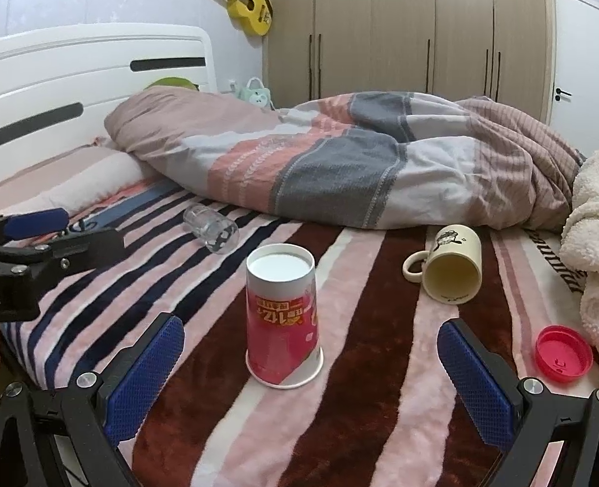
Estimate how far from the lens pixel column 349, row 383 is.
26.9 cm.
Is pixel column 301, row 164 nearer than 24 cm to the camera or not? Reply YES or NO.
NO.
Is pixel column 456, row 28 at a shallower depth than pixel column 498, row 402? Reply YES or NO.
NO.
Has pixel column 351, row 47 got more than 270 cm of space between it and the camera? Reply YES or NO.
NO.
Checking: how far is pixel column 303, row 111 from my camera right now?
98.6 cm.
